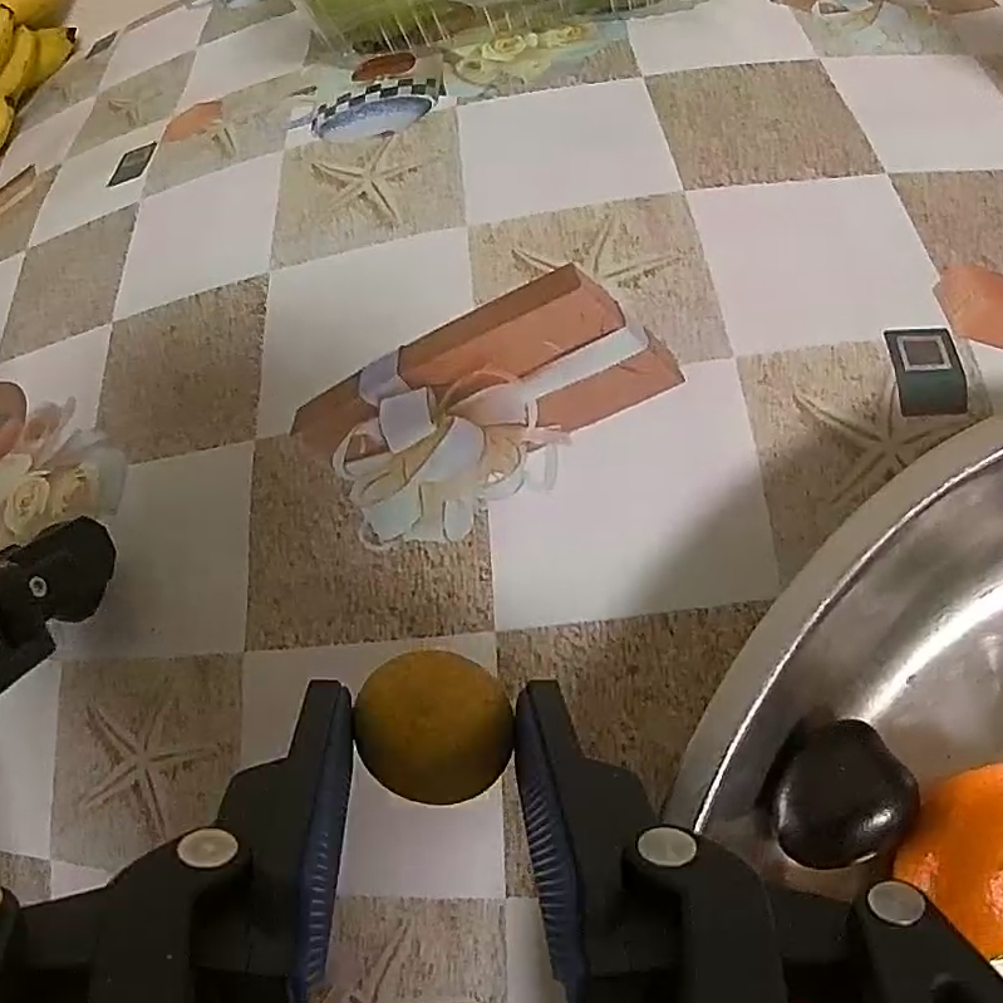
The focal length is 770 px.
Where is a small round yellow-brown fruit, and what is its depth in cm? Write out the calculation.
Pixel: (431, 717)
Opposite edges: (433, 650), (433, 804)
Span in pixels = 804 - 650 = 154 px
Real span: about 2.5 cm
Depth = focal length * real span / span in pixels = 770 * 2.5 / 154 = 12.5 cm
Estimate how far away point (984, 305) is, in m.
0.162
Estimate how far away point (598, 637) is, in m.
0.168
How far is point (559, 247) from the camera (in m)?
0.210
